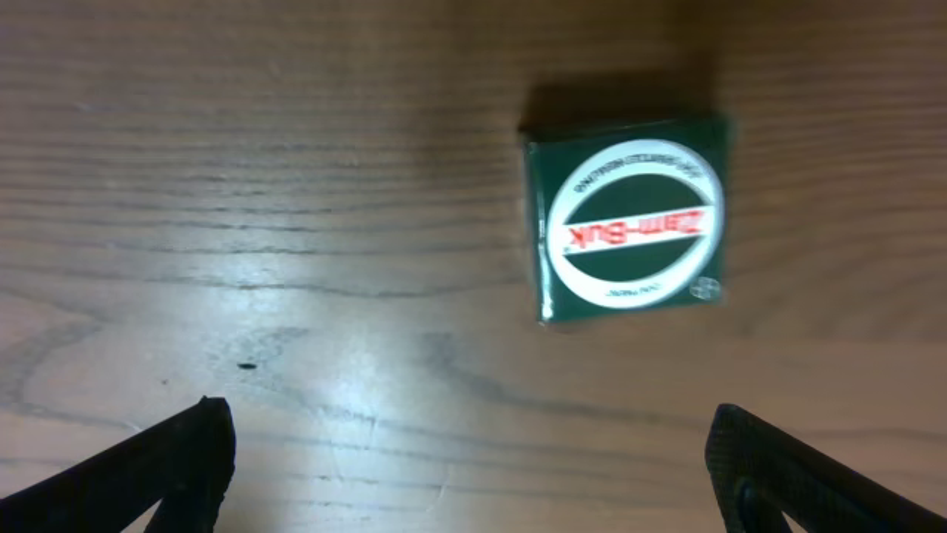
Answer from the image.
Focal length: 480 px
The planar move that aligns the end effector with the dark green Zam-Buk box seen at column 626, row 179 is 4.7 cm to the right and 3.4 cm up.
